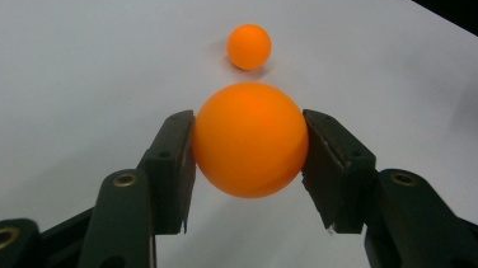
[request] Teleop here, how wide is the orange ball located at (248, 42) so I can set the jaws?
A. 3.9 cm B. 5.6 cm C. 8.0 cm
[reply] A.
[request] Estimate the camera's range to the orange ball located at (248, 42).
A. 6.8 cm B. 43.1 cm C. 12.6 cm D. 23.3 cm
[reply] D.
